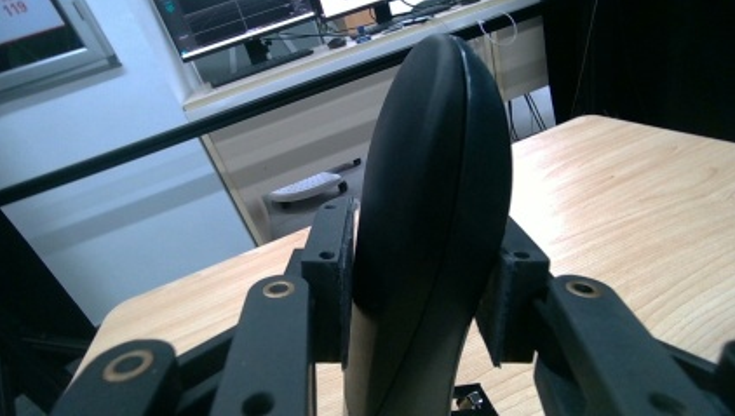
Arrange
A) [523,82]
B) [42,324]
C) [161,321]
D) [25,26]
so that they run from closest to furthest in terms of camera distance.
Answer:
[161,321] → [25,26] → [42,324] → [523,82]

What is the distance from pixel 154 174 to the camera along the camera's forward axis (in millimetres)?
1320

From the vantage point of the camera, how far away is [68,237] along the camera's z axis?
132.5 centimetres

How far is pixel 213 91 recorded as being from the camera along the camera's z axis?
137.2 centimetres

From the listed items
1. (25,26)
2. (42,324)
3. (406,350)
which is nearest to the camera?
(406,350)

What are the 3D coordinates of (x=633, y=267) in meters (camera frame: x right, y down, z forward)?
(0.233, 0.052, 0.329)

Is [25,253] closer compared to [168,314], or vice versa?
[168,314]

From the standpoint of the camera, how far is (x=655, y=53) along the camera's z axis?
121.5 centimetres

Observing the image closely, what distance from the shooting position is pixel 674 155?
0.452 m

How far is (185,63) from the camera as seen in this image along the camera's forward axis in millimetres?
1684

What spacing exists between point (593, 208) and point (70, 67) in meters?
1.412

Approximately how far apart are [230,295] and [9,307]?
1.087m

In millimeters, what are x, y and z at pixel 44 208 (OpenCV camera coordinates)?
(-1089, 0, 1265)

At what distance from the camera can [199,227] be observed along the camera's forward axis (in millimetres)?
1438

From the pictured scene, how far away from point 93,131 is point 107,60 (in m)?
0.231

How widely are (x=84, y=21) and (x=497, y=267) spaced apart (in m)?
1.445

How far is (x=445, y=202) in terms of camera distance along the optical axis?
0.072 metres

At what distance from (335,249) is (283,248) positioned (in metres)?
0.470

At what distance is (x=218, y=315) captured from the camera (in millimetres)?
442

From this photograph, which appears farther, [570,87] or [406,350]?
[570,87]

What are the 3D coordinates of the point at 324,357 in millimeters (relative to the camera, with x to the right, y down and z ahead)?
(-9, 32, 81)

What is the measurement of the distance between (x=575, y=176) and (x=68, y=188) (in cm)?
149.5

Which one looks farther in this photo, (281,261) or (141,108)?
(141,108)
